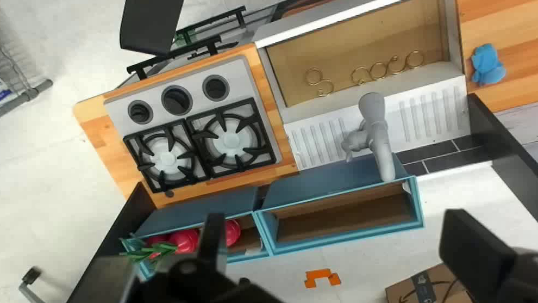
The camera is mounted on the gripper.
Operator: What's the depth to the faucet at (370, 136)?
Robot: 53.2 cm
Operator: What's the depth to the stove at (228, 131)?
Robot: 79.1 cm
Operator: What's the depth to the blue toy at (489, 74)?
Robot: 64.8 cm
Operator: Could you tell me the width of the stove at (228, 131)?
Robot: 14.7 cm
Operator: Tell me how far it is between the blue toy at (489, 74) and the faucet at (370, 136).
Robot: 27.6 cm
